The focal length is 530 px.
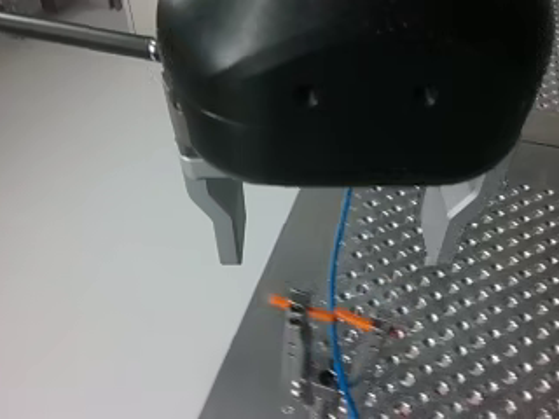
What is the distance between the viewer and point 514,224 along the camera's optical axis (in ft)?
1.377

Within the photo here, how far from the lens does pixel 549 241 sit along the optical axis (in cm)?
40.7

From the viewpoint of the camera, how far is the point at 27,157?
156.6 centimetres

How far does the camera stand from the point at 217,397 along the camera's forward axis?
31.2 centimetres

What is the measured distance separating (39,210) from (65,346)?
17.68 inches

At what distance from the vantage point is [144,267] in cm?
128.3

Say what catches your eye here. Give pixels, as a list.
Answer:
- clip (320, 315)

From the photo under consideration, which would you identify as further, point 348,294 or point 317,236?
point 317,236

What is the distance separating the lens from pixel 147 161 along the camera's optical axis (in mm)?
1581

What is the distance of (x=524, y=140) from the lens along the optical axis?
0.497 metres

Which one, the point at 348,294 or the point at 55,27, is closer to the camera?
the point at 348,294

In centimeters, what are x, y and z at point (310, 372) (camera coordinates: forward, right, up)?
(19.1, 1.1, -5.9)

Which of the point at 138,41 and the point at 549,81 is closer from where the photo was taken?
the point at 549,81

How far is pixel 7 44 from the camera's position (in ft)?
6.654

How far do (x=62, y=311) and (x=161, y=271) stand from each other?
0.231m

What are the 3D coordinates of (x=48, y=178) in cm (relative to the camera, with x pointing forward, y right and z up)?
(150.8, -64.3, 8.4)

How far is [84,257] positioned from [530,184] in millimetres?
1098

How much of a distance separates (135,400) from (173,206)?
1.835 ft
